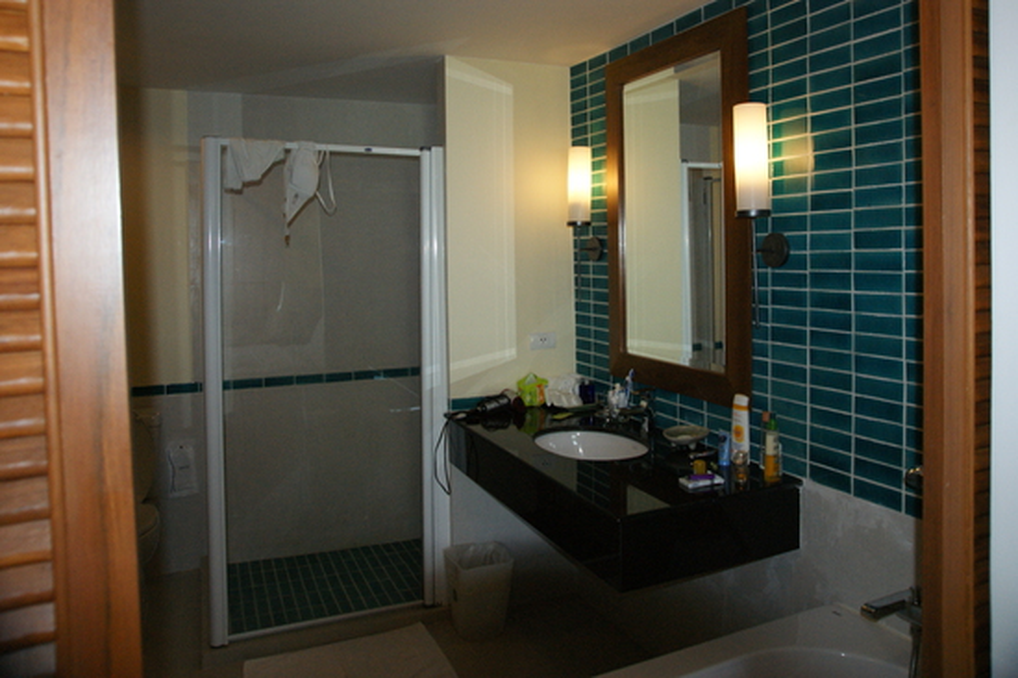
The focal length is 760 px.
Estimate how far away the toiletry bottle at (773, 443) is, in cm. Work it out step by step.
Edges: (769, 411), (769, 484)
Physical span ~ 20.4 cm
Span in pixels = 484 - 411 = 73 px
Depth = focal length * physical span / span in pixels = 760 * 20.4 / 73 = 212.4 cm
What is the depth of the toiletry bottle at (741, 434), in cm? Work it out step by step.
Edges: (740, 394), (740, 484)
Physical span ~ 28.1 cm
Span in pixels = 484 - 394 = 90 px
Depth = focal length * physical span / span in pixels = 760 * 28.1 / 90 = 237.3 cm
